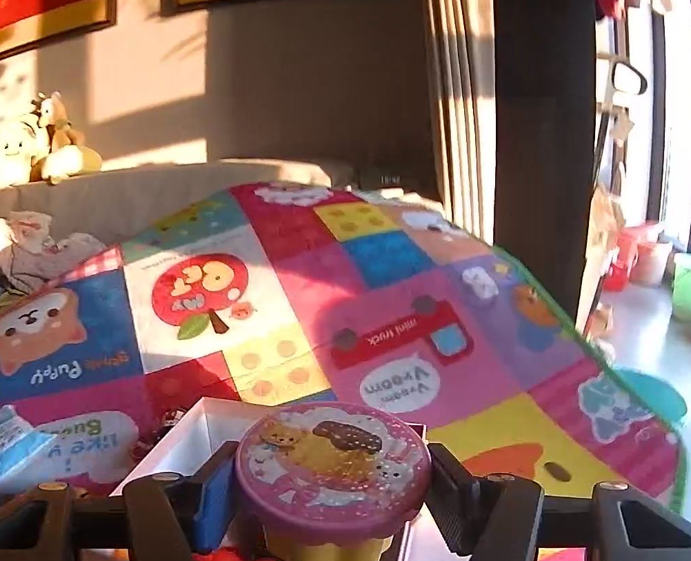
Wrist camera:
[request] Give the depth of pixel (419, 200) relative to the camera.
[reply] 108.1 centimeters
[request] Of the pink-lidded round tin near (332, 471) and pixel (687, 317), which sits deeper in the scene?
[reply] Pixel (687, 317)
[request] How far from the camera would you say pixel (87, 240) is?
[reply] 124.4 centimeters
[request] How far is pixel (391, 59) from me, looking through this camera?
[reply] 139.6 centimeters
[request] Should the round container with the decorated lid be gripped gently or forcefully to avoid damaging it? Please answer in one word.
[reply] Gently
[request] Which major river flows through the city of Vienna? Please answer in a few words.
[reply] The Danube River
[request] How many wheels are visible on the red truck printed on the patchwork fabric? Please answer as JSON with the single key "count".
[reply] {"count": 2}
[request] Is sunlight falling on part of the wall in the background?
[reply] Yes, it is.
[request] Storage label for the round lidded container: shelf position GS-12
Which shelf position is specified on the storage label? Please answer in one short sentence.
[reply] The specified shelf position is GS-12.
